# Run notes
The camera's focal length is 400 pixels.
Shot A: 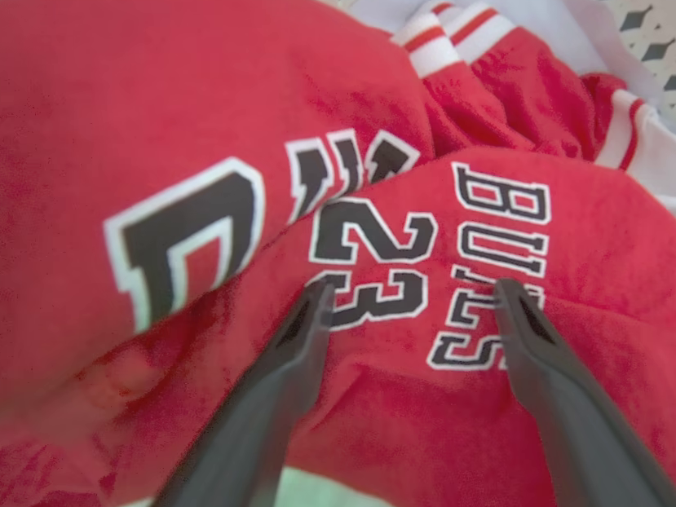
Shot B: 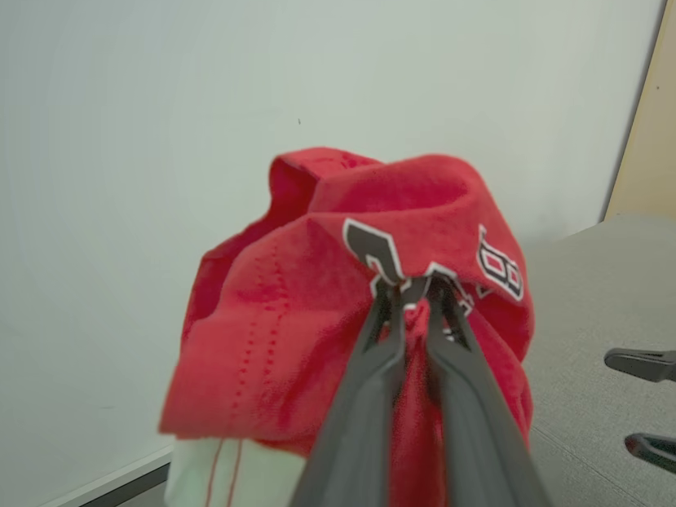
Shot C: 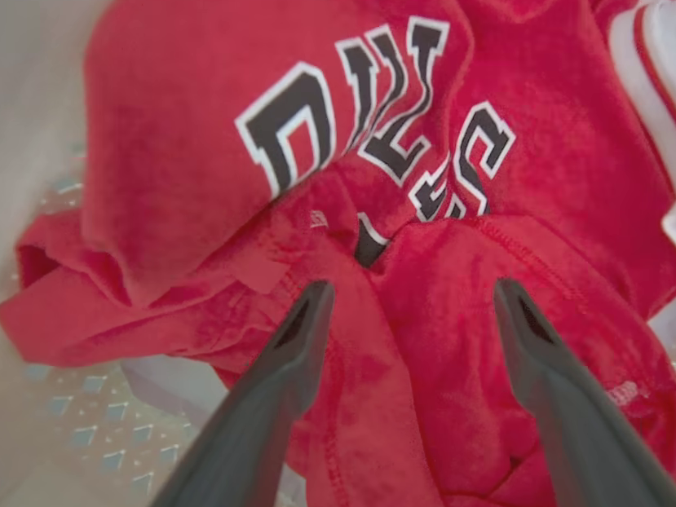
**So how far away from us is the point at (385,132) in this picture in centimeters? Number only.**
13.7

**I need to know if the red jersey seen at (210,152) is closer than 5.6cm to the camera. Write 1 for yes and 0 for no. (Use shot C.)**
0

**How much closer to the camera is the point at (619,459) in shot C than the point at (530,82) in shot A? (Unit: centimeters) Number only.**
6.3

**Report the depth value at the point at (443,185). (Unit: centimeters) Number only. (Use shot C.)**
14.4

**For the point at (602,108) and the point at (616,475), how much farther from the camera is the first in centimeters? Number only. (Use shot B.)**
85.2

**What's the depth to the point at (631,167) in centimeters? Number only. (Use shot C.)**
13.2

